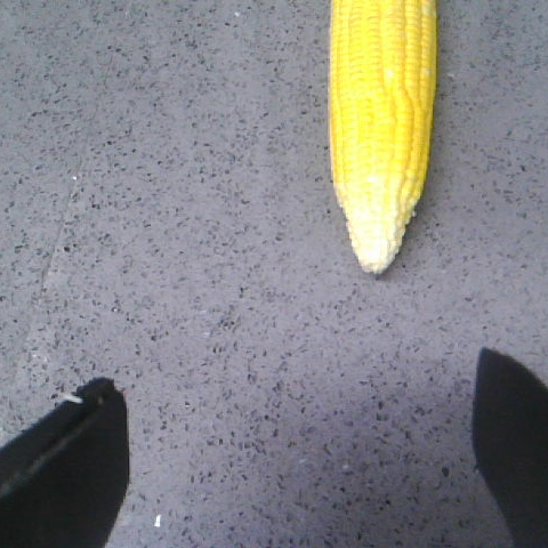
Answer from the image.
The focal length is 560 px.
(1) Sideways, where's the corn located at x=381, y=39 compared to the fingertips in millimeters? Answer in JSON. Use signs: + is right.
Solution: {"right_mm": 35}
(2) Tell me whether the hand should shift up or down, as the wrist camera sees it, to point at the corn. Answer in JSON.
Solution: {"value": "up"}
(3) Is the corn beyond where the jaws end up after a 400 mm advance along their pointing direction? Answer in JSON.
Solution: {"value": false}
